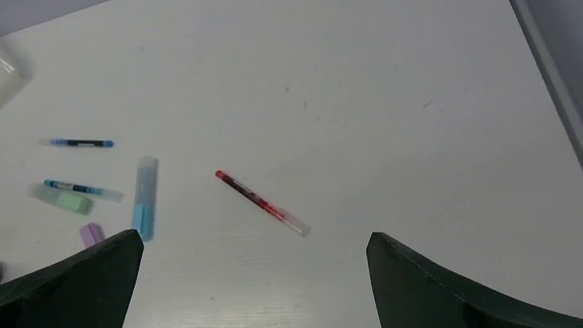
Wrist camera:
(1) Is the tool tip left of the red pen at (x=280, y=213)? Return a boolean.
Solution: True
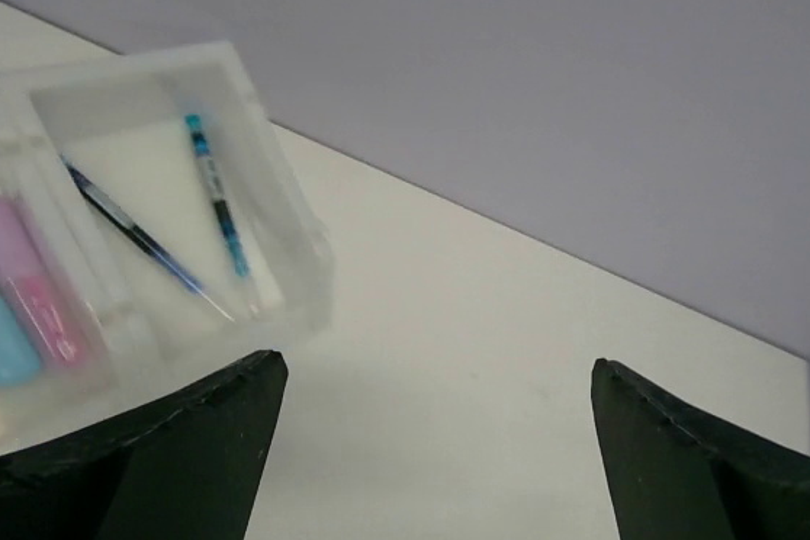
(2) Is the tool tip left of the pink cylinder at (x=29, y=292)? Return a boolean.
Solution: False
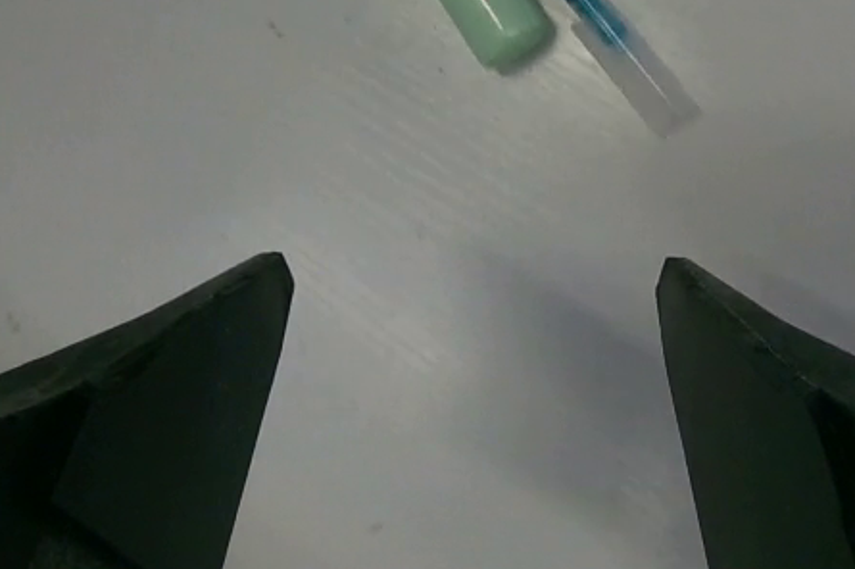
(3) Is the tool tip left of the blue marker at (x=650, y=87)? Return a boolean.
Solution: True
